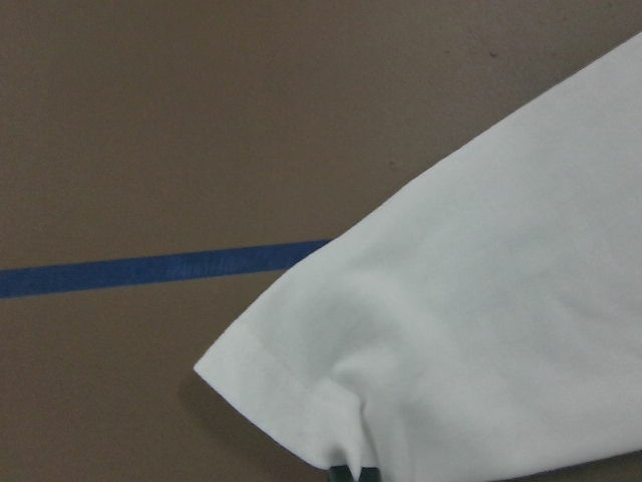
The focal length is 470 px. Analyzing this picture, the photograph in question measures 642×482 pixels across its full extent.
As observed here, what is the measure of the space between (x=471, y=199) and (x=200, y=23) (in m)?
0.133

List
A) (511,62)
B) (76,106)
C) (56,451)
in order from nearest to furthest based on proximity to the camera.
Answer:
(56,451) < (76,106) < (511,62)

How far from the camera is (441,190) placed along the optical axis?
187 millimetres

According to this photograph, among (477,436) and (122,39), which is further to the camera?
(122,39)

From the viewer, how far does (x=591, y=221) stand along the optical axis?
19.3 centimetres

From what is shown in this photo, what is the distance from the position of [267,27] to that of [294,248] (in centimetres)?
9.5

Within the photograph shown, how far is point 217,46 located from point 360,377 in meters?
0.142

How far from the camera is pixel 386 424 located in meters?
0.158

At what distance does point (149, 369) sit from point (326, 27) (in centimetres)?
15.3

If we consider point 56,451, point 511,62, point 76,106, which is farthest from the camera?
point 511,62

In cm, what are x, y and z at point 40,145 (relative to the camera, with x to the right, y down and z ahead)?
(-10.6, -3.7, 17.5)

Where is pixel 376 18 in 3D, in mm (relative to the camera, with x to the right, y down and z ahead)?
(24, -97, 202)

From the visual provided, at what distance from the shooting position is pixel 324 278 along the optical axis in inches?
6.81

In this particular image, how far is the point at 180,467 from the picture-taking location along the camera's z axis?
159 mm

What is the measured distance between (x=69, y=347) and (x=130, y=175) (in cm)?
6.6

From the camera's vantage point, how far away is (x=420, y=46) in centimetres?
20.2

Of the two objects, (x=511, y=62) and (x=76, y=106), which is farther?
(x=511, y=62)

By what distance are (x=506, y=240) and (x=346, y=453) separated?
101 mm

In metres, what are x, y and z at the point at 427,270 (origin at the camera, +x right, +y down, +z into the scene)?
(0.041, 0.010, 0.179)

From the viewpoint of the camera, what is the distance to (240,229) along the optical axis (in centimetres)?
17.7

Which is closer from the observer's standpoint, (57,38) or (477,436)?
(477,436)

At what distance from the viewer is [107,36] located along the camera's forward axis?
0.187 metres

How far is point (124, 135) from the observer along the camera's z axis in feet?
0.589
